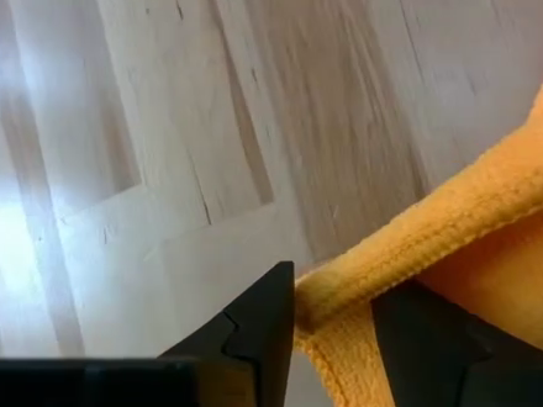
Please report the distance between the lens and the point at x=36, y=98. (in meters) 0.165 m
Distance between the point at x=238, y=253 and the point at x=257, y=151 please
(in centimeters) 3.2 cm
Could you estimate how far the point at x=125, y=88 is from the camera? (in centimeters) 14.6 cm
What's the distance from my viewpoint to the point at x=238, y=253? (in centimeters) 12.4 cm
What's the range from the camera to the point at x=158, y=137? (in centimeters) 13.8 cm
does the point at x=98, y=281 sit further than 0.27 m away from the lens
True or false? false
